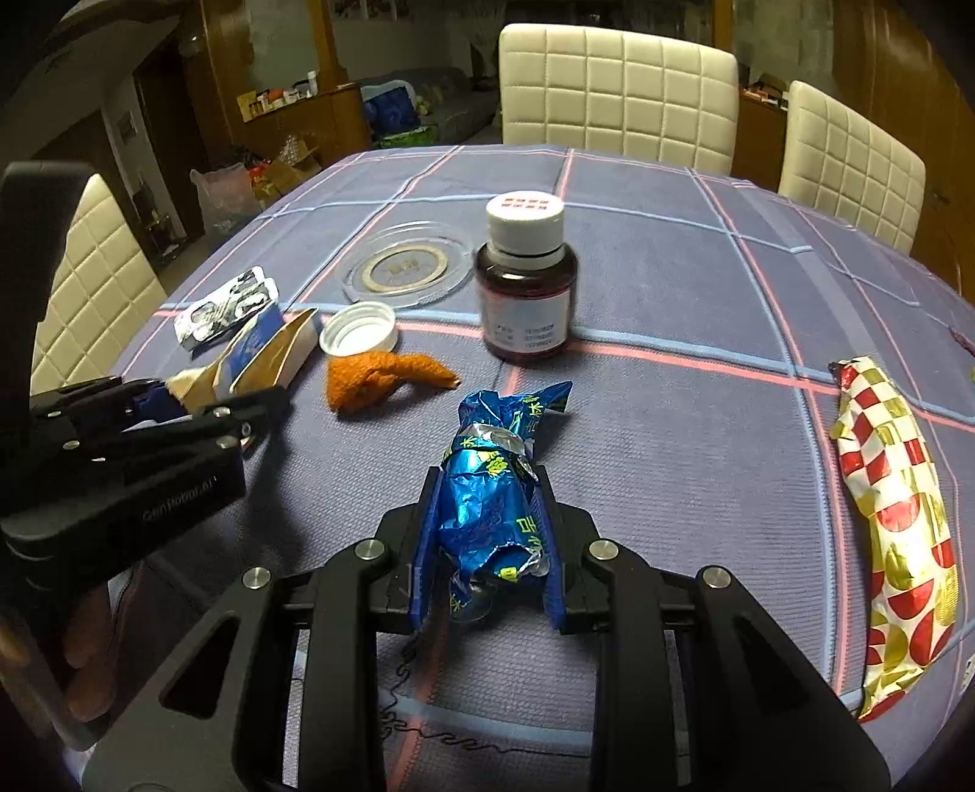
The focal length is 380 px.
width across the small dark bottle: 0.040 metres.
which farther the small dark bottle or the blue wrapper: The small dark bottle.
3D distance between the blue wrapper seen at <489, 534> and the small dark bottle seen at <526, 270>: 0.097 metres.
